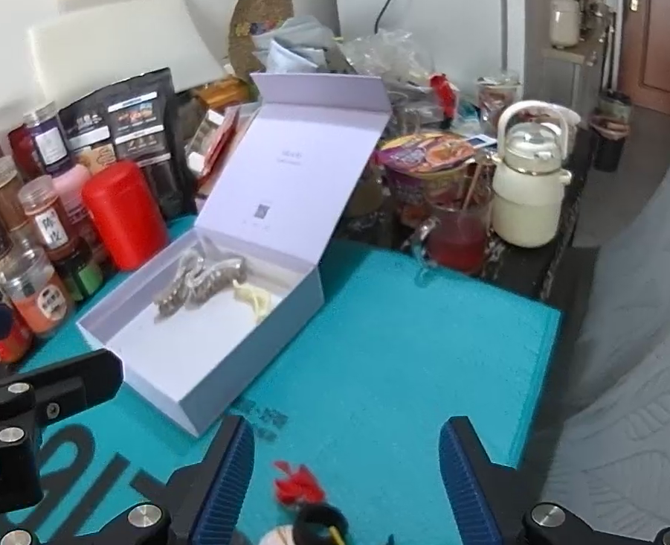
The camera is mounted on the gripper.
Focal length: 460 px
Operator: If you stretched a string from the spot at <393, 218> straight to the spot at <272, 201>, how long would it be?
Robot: About 20.5 centimetres.
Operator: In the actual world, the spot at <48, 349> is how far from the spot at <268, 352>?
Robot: About 35.0 centimetres.
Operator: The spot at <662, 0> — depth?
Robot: About 239.0 centimetres.
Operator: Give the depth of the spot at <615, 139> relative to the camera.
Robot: About 203.9 centimetres.
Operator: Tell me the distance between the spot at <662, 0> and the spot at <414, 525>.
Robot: About 397.1 centimetres.
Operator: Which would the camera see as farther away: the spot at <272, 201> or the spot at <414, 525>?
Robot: The spot at <272, 201>.
